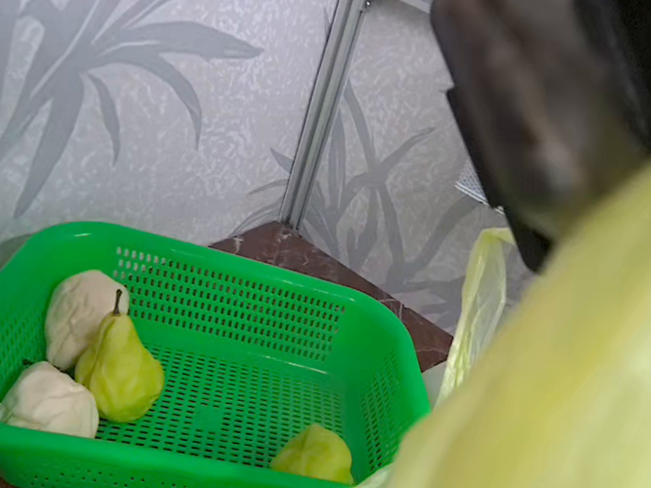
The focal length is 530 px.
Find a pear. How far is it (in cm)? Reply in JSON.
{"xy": [118, 368], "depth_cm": 44.4}
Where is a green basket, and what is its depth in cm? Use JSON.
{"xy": [280, 353], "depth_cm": 60.4}
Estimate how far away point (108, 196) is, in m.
0.600
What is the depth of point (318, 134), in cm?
86.2
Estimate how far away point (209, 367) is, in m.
0.561
